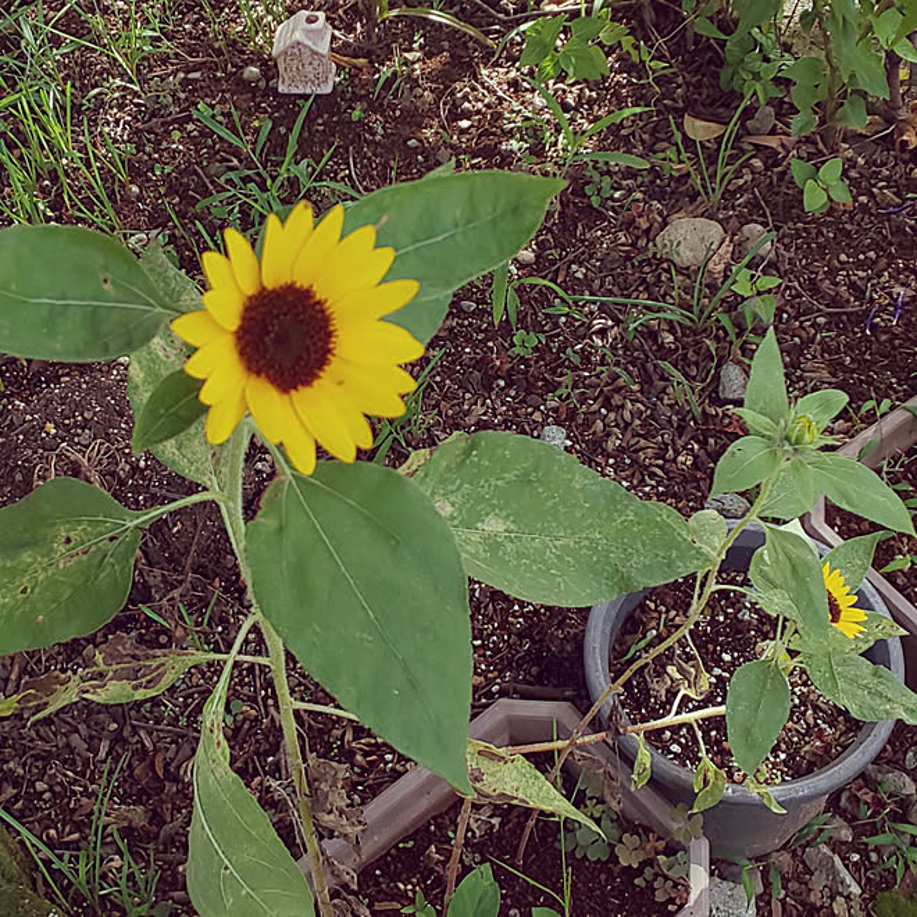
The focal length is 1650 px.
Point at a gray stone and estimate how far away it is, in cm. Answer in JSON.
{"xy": [689, 241], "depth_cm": 141.3}
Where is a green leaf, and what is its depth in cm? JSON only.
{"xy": [371, 602], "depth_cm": 74.3}
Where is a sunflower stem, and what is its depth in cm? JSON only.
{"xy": [274, 659], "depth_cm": 87.8}
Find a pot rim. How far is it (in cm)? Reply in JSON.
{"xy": [739, 792], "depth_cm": 109.8}
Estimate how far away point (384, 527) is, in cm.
75.1
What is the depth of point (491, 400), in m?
1.35
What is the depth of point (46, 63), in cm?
149.2
